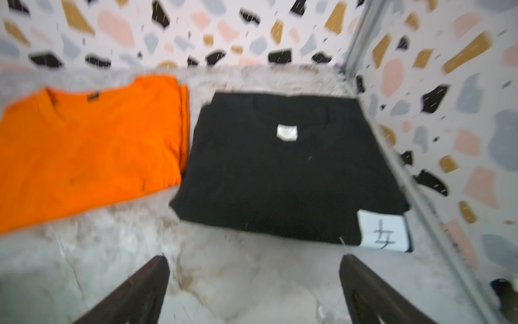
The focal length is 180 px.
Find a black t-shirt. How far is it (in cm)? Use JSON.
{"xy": [286, 182], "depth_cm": 22.4}
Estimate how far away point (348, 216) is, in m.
0.203
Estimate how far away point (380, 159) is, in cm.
25.3
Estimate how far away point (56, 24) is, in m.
0.340
